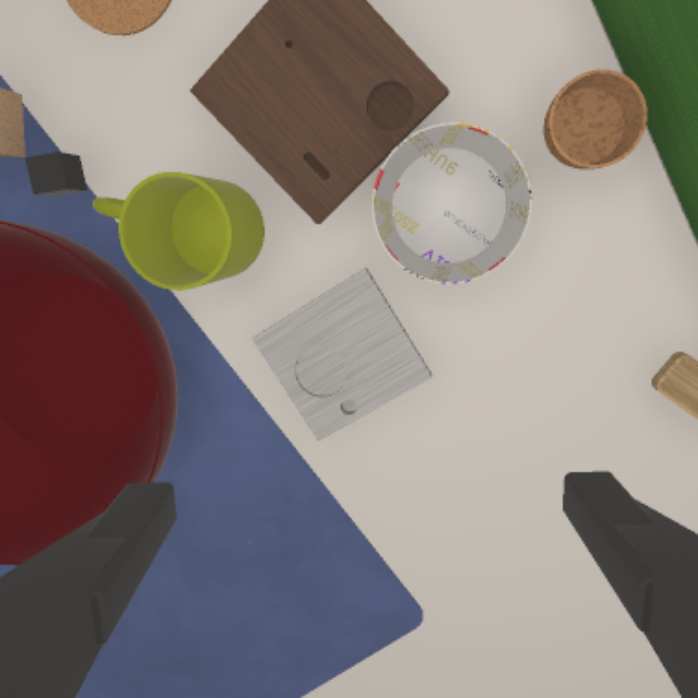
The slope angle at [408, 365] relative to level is 1°.
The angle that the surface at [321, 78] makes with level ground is 0°.
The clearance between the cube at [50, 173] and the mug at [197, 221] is 3.8cm.
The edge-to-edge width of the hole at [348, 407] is 1.3cm.
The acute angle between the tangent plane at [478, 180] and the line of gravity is 90°.
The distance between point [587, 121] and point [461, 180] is 9.9cm.
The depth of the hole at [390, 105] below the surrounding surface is 1.6cm.
